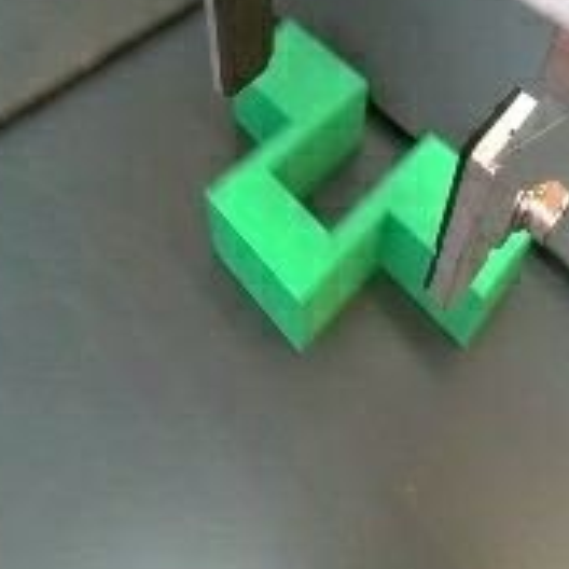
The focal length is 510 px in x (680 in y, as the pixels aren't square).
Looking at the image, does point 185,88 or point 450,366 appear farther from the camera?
point 185,88

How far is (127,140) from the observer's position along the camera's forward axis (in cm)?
28.7

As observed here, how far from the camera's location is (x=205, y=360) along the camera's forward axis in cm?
22.4

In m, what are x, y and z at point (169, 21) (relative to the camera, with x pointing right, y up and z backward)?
(-0.077, 0.133, -0.338)

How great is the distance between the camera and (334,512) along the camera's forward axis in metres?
0.194

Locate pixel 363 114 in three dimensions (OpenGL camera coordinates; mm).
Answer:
(44, 70, -276)

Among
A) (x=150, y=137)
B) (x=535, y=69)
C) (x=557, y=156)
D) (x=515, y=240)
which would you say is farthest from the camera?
(x=150, y=137)

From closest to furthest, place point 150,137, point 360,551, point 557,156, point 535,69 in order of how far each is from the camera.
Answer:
point 557,156 → point 360,551 → point 535,69 → point 150,137

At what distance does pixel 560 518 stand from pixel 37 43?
0.319 m

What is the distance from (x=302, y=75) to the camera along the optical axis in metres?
0.265

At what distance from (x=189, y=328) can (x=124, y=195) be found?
0.243 feet

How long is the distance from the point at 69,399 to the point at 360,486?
123 mm

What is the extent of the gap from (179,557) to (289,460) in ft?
0.159

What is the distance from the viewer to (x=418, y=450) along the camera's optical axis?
8.06 inches

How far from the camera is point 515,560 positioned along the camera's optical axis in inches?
7.30

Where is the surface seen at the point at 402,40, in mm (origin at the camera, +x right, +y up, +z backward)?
(67, 104, -282)

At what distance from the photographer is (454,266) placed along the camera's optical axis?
0.127 m

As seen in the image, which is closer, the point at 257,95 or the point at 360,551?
the point at 360,551

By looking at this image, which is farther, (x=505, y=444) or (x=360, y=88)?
(x=360, y=88)

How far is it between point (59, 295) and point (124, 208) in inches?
1.84

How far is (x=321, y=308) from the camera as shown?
0.219 meters

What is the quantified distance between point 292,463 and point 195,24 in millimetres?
237

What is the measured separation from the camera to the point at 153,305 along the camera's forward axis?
9.34 inches
